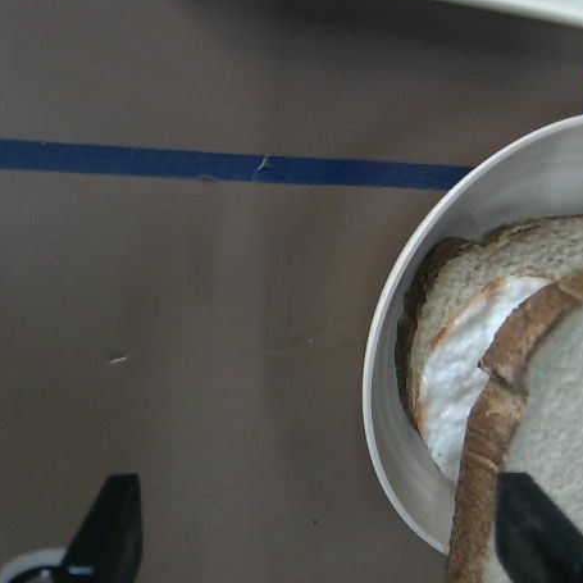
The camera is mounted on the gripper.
- L/R of the bread at (573,409) w.r.t. gripper: right
- the bread at (573,409) approach depth from the gripper tips: 35 millimetres
- Wrist image vertical direction from the gripper axis for the bread at (573,409): up
